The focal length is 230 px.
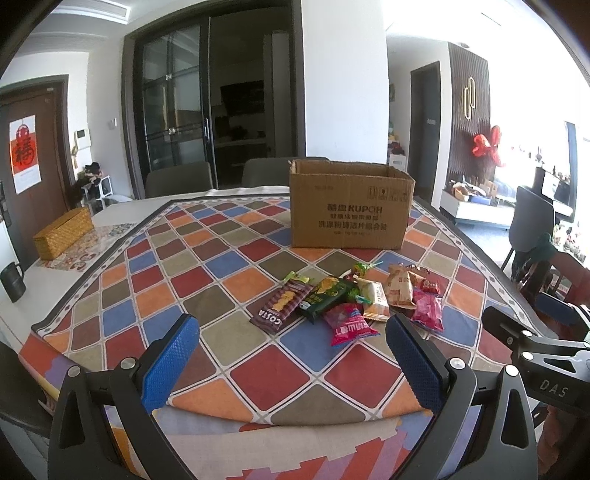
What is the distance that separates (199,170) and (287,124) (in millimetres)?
907

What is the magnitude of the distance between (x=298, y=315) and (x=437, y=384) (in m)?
0.252

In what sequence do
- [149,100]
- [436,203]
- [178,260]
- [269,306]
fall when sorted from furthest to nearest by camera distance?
1. [436,203]
2. [149,100]
3. [178,260]
4. [269,306]

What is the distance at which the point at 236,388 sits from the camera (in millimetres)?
206

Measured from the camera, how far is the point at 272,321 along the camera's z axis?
0.279 metres

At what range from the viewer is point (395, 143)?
329.1 cm

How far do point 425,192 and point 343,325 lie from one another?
3410 mm

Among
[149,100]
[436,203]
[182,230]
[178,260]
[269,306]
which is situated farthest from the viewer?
[436,203]

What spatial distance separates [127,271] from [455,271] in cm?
67.8

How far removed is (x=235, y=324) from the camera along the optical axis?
287 millimetres

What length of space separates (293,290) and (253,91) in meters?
3.710

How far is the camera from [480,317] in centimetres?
25.4

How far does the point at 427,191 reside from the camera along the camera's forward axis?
2833 mm

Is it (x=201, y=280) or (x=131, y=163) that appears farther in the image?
(x=131, y=163)

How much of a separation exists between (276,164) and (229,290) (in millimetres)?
675

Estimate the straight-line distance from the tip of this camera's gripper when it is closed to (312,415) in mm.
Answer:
132

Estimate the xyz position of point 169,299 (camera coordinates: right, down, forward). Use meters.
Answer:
(-0.200, 0.078, 0.326)

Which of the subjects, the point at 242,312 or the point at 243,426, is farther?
the point at 242,312

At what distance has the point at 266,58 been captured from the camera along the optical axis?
1.298m

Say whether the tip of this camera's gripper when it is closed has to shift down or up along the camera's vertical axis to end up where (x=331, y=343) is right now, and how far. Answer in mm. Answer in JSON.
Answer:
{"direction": "down", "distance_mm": 70}

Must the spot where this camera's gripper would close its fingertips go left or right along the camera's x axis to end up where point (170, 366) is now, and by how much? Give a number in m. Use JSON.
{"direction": "left", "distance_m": 0.049}

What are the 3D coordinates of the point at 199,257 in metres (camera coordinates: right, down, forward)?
(-0.189, 0.012, 0.435)

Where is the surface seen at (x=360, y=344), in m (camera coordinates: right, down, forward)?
(0.083, 0.114, 0.252)

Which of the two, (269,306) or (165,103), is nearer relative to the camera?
(269,306)

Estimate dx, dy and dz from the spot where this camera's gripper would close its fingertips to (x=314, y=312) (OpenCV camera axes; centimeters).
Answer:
(2.8, 4.3, 14.7)

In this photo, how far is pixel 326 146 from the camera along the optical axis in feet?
4.767

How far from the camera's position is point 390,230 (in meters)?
0.409
